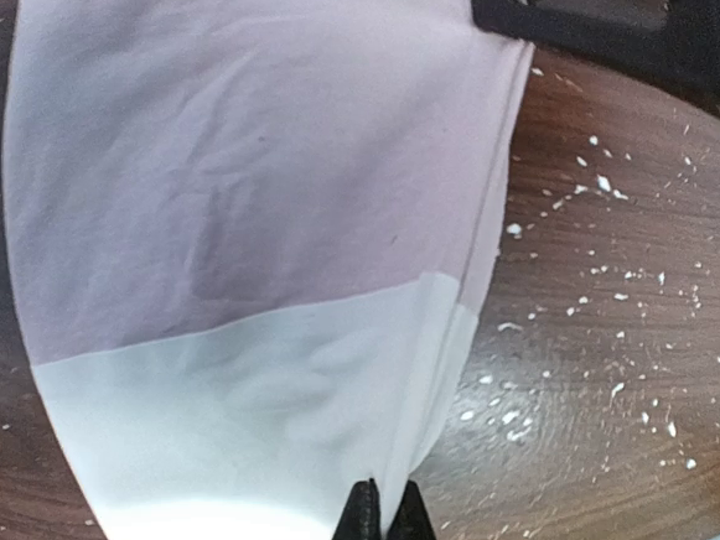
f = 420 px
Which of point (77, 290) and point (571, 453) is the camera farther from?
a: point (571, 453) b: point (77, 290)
a
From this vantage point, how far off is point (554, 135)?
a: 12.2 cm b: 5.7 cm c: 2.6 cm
a
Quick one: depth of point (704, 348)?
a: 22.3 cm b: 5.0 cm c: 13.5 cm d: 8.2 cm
c
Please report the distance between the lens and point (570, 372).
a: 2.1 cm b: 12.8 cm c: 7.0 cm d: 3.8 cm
b
